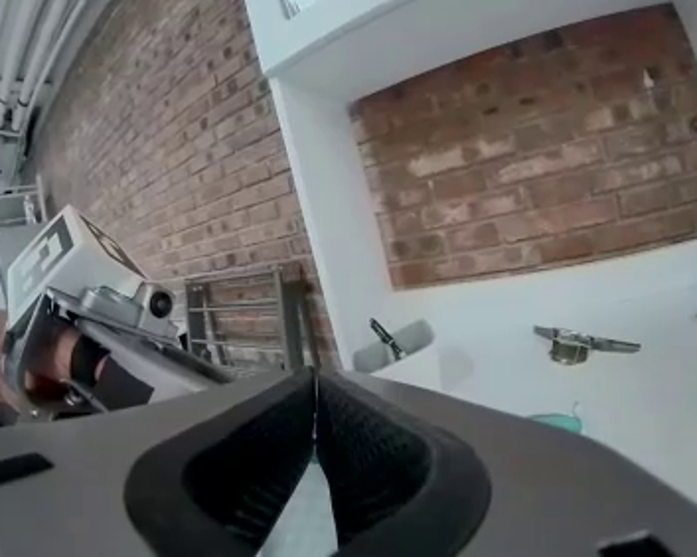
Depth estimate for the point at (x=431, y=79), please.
About 0.544 m.
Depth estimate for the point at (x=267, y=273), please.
About 0.902 m.
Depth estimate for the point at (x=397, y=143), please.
About 0.623 m.
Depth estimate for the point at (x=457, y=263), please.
About 0.657 m.
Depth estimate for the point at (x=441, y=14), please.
About 0.304 m.
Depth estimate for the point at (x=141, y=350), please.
About 0.122 m.
